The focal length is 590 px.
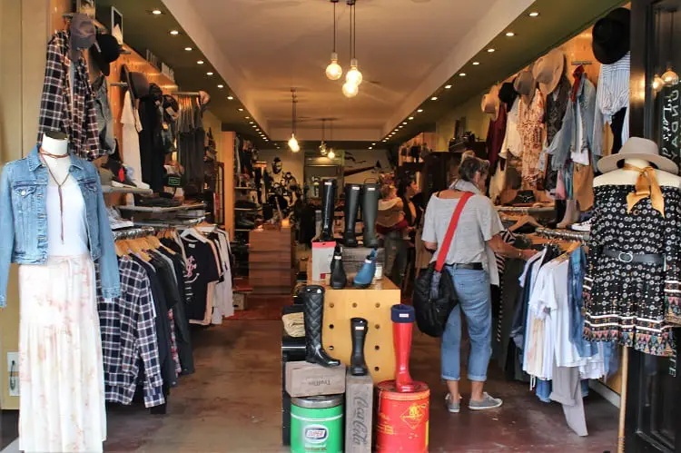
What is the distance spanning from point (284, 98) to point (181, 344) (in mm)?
8323

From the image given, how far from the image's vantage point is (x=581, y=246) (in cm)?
365

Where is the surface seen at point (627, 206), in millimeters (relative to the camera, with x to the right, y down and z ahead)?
(1420, -99, 2930)

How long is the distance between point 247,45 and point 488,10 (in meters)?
3.11

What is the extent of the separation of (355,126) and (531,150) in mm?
10971

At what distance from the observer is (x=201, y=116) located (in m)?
7.11

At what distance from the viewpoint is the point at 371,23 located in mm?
6508

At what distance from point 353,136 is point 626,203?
13.9m

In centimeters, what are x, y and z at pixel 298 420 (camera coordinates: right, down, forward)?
(-22, 103, 313)

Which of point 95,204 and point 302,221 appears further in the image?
point 302,221

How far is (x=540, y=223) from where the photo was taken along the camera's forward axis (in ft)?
17.6

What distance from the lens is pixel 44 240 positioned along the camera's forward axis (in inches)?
109

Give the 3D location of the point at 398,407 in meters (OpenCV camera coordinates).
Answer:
(0.30, 0.96, 3.13)

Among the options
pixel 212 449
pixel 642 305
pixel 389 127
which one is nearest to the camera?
pixel 642 305

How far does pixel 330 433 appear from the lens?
3111 mm

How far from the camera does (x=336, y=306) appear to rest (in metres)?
3.43

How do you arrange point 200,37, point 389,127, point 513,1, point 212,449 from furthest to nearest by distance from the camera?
point 389,127
point 200,37
point 513,1
point 212,449

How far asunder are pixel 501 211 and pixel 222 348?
3051 millimetres

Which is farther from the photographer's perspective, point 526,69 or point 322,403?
point 526,69

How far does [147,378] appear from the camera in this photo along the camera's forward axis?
3.64 meters

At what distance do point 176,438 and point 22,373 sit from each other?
1.07 metres

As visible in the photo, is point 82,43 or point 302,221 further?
point 302,221

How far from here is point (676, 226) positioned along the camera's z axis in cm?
281
